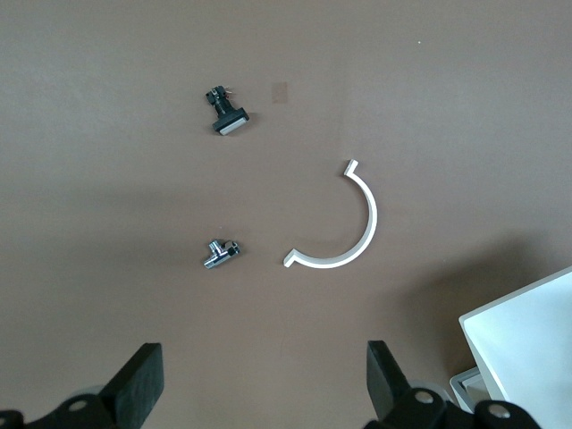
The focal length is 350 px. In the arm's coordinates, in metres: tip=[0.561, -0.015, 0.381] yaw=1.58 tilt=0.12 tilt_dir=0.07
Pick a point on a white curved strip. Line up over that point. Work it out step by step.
White curved strip: at (367, 233)
Spot straight below the gripper: (280, 206)
Gap right in the image: about 0.136 m
Gap up in the image: about -0.044 m
Image right, in the arm's axes = (cos(yaw), sin(yaw)) = (cos(1.58), sin(1.58)) = (-0.009, 1.000)
Image up, in the arm's axes = (-sin(yaw), cos(yaw)) = (-1.000, -0.009)
Move = gap right * image right + gap up * image up = 0.136 * (-0.009, 1.000) + (-0.044) * (-1.000, -0.009) = (0.043, 0.136) m
Target = tip + move = (0.561, -0.015) + (0.043, 0.136) = (0.604, 0.121) m
Distance to move = sqrt(0.043^2 + 0.136^2) = 0.143 m
Already lined up (within 0.02 m)? 0.143 >= 0.02, so no
